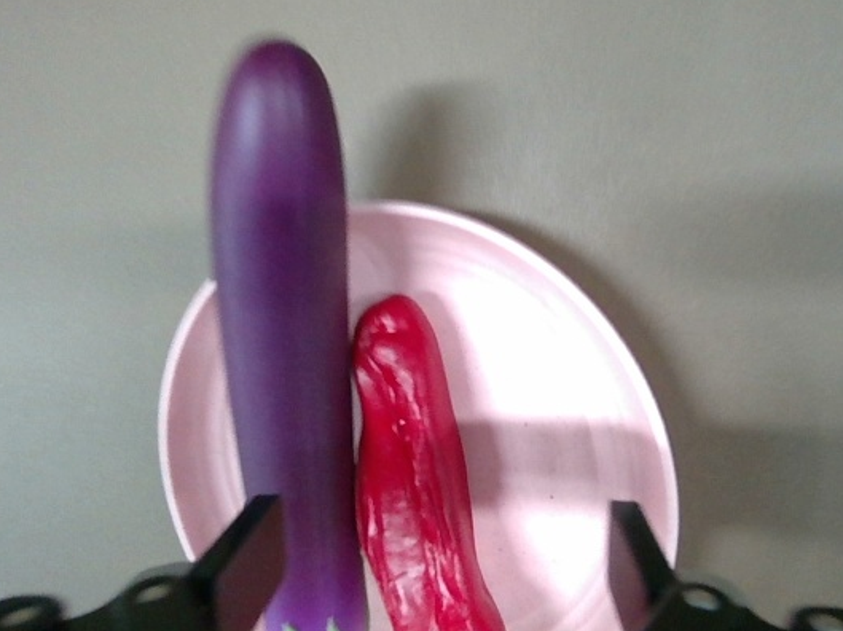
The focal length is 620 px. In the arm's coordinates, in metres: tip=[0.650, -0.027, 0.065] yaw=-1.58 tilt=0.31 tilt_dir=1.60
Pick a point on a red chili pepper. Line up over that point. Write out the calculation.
Red chili pepper: pixel (413, 509)
Spot straight below the gripper: (507, 465)
Offset right in the image ≈ -0.024 m
Offset up in the image ≈ -0.007 m
Image right, in the arm's axes = (cos(yaw), sin(yaw)) = (cos(-1.58), sin(-1.58)) = (-0.009, -1.000)
Image up, in the arm's axes = (-sin(yaw), cos(yaw)) = (1.000, -0.009)
Move = offset right × image right + offset up × image up = -0.024 × (-0.009, -1.000) + (-0.007) × (1.000, -0.009) = (-0.007, 0.024) m
New position = tip + move = (0.650, -0.027) + (-0.007, 0.024) = (0.643, -0.003) m
Distance to move = √((-0.007)² + 0.024²) = 0.025 m
Lined up already (within 0.02 m)? 0.025 ≥ 0.02, so no
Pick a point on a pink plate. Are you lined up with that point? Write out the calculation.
Pink plate: pixel (555, 408)
Spot straight below the gripper: (507, 465)
Offset right in the image ≈ 0.018 m
Offset up in the image ≈ 0.022 m
Image right, in the arm's axes = (cos(yaw), sin(yaw)) = (cos(-1.58), sin(-1.58)) = (-0.009, -1.000)
Image up, in the arm's axes = (-sin(yaw), cos(yaw)) = (1.000, -0.009)
Move = offset right × image right + offset up × image up = 0.018 × (-0.009, -1.000) + 0.022 × (1.000, -0.009) = (0.022, -0.018) m
New position = tip + move = (0.650, -0.027) + (0.022, -0.018) = (0.672, -0.045) m
Distance to move = √(0.022² + (-0.018)²) = 0.028 m
Lined up (within 0.02 m)? 0.028 ≥ 0.02, so no
